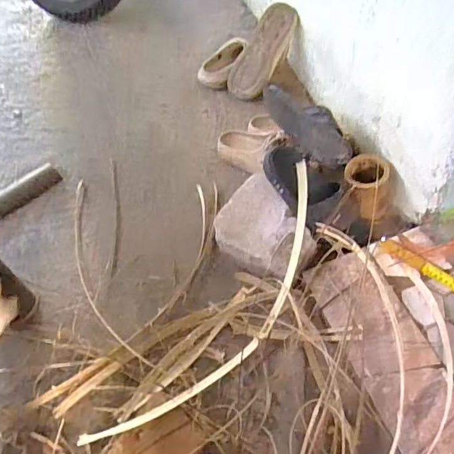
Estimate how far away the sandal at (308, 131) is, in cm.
95.6
